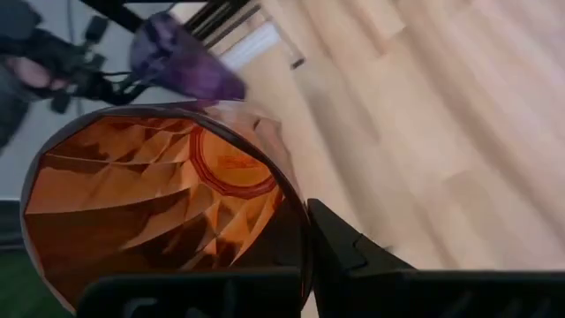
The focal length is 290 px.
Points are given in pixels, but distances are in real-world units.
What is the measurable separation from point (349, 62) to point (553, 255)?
0.43m

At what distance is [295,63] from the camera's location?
0.61m

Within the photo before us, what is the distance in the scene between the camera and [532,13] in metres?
0.43

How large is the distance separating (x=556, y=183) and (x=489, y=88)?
0.16m

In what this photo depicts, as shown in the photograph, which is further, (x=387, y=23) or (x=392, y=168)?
(x=387, y=23)

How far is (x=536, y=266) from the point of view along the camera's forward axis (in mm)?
377

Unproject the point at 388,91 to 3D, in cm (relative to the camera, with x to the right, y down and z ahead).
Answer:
(19.2, -12.5, 50.6)

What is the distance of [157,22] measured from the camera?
34.6 cm

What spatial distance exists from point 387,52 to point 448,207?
0.29 metres

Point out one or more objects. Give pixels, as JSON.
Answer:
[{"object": "tumbler", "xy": [160, 212]}]

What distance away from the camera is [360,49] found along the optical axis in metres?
0.55

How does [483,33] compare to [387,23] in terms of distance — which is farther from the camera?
[387,23]

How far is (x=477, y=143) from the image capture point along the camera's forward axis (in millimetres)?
431

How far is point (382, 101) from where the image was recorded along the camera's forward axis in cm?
50.7

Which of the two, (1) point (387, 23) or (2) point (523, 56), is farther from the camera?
(1) point (387, 23)

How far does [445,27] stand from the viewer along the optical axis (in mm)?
481

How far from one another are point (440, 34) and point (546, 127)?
0.703ft

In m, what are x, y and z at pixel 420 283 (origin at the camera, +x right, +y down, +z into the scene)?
(0.018, 0.015, 0.036)
